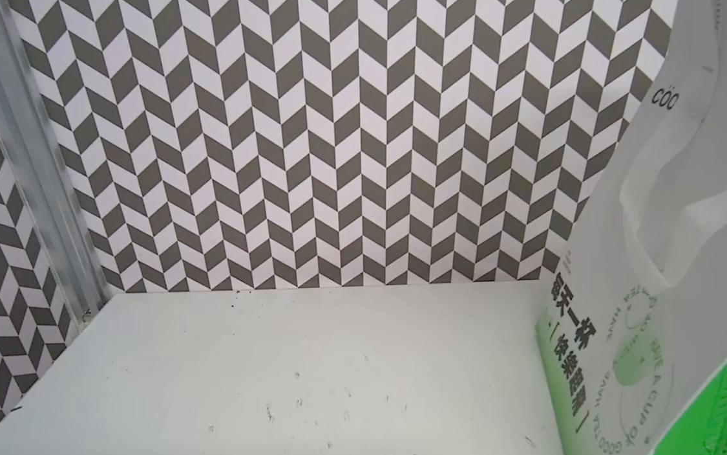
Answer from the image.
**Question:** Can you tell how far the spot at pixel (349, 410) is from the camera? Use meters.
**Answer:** About 0.316 m

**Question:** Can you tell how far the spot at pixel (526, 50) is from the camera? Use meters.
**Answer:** About 0.448 m

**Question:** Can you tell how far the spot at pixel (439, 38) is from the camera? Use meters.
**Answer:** About 0.441 m

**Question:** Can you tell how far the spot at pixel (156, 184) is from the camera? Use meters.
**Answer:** About 0.475 m

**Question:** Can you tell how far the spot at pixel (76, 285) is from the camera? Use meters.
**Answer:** About 0.490 m

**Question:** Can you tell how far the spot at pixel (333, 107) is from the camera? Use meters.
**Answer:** About 0.459 m

